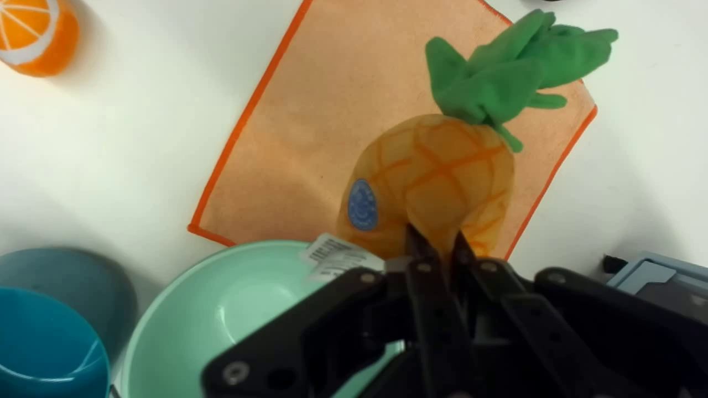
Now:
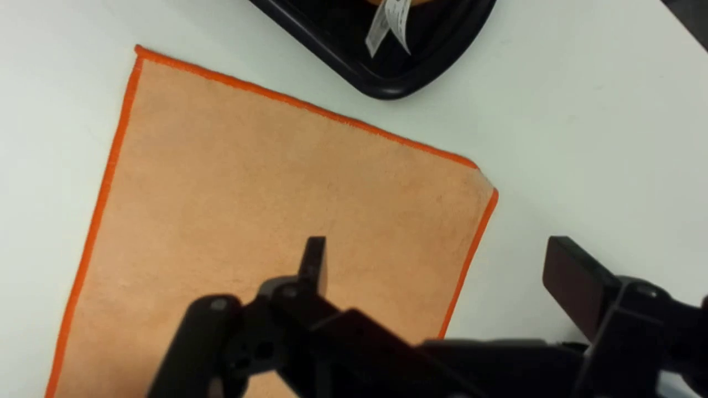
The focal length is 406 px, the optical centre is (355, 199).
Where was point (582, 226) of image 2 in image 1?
[645, 157]
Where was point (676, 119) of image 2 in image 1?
out of view
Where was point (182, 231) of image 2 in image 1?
[351, 74]
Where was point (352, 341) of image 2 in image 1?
on the gripper
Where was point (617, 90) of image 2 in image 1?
[693, 50]
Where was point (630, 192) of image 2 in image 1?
[684, 138]
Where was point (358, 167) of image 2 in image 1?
hidden
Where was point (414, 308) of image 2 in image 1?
[510, 194]
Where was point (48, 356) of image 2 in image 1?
[214, 157]
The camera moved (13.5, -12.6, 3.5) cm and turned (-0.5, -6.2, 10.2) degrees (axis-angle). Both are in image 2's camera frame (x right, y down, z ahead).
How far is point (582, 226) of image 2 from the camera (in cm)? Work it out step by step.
In image 1: (645, 157)
Lens distortion: small
With the camera's turn undone = (645, 157) rotated by (0.5, 6.2, -10.2) degrees = (704, 90)
Parallax in y = 90 − 226 = -136 px
Pixels from centre = 90 − 199 = -109 px
Depth = (focal length × move down − pixels from centre × move ahead) ÷ parallax = (406 × (-12.6) − (-109) × 3.5) ÷ (-136) = (-5115.6 − (-381.5)) ÷ (-136) = -4734.1 ÷ (-136) = 34.8 cm
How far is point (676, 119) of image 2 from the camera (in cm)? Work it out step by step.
In image 1: out of view, so can't triangulate
Estimated depth ≈ 35.3 cm
